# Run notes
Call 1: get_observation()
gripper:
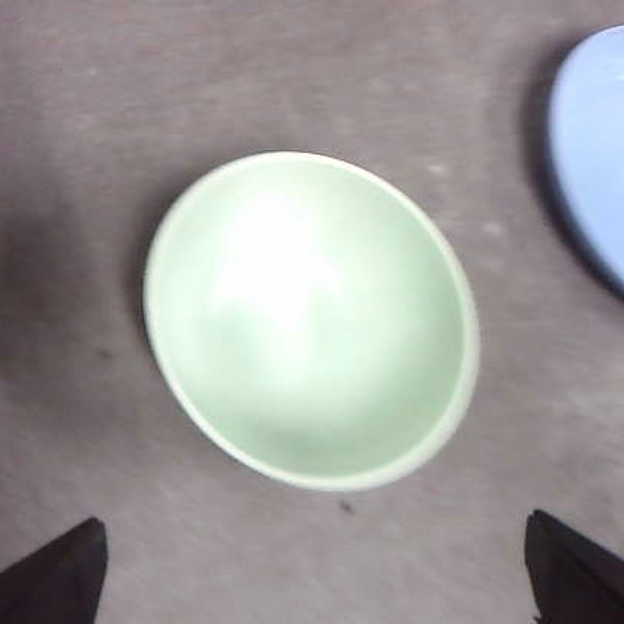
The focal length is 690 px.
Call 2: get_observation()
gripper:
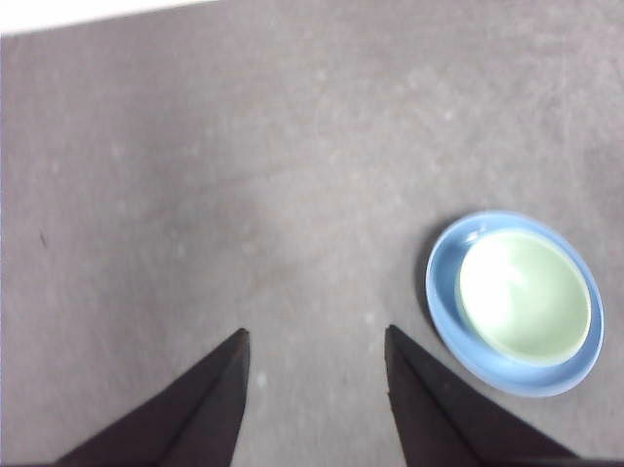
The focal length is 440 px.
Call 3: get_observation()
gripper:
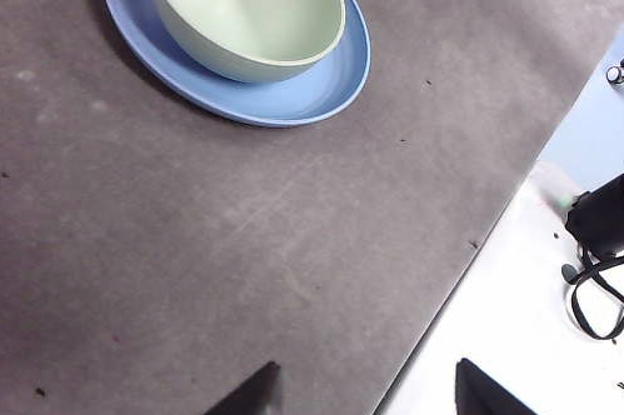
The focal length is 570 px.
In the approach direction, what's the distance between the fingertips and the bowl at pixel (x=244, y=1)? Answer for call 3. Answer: Approximately 387 mm.
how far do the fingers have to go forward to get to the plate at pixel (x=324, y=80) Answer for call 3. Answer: 366 mm or so.
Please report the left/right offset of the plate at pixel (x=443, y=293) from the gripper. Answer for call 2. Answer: For the plate at pixel (x=443, y=293): 137 mm to the right.
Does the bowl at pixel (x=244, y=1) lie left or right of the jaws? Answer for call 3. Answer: I'm going with left.
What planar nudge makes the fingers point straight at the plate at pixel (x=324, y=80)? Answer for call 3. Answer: Shift 38 mm to the left and 32 mm up.
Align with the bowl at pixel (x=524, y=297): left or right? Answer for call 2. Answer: Right!
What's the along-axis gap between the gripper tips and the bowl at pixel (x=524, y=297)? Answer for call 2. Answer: 342 mm ahead.
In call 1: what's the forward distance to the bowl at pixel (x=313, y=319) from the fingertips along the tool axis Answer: About 208 mm along the axis.
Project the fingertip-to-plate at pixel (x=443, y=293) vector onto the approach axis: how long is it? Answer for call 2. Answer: Something like 331 mm.
